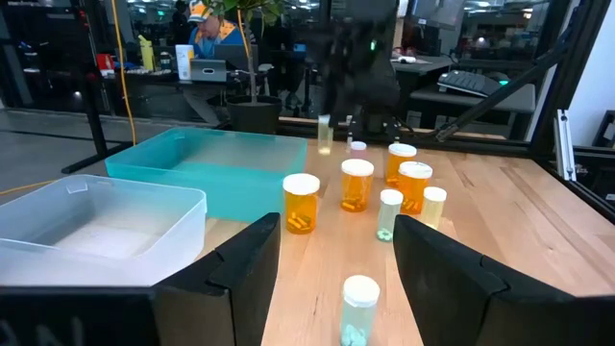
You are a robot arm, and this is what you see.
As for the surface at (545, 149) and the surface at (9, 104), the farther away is the surface at (9, 104).
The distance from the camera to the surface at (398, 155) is 48.6 cm.
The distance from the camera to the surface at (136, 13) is 274.9 cm.
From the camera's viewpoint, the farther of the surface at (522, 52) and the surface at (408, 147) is the surface at (522, 52).
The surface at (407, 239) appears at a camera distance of 9.1 cm.
